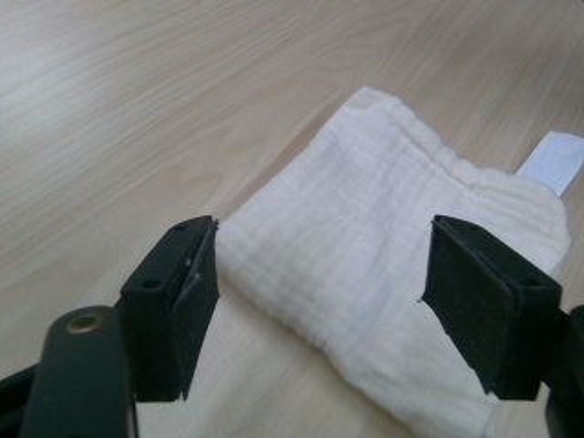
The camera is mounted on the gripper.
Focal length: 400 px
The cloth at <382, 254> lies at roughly 194 millimeters from the camera.
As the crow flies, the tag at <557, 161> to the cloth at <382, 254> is 163 millimeters.
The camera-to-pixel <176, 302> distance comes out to 71 millimeters.
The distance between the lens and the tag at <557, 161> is 268 millimeters.
